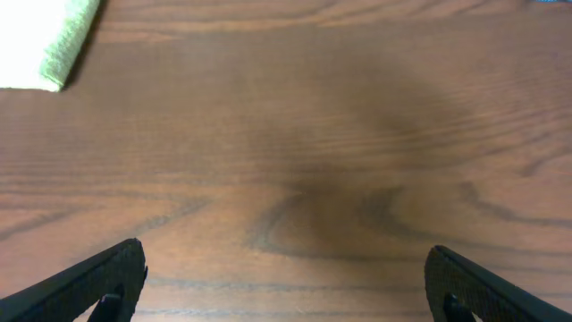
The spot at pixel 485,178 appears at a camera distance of 23 centimeters.
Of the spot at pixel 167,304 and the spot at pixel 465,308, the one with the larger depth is the spot at pixel 167,304.
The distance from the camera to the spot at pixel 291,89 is 27 centimeters.
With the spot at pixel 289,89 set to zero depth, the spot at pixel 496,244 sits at -6 centimeters.
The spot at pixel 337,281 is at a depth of 21 centimeters.
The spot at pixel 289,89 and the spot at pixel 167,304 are 20 centimeters apart.
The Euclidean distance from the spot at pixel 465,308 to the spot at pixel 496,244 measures 17 centimeters.
